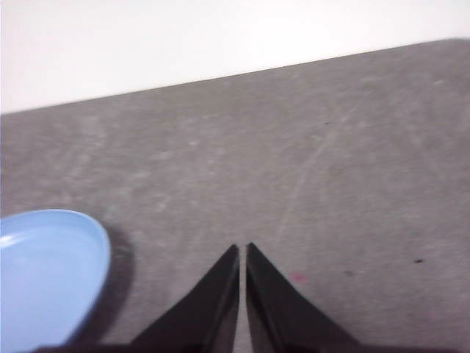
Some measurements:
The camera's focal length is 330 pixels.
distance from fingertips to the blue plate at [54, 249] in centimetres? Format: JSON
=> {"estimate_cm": 26.4}
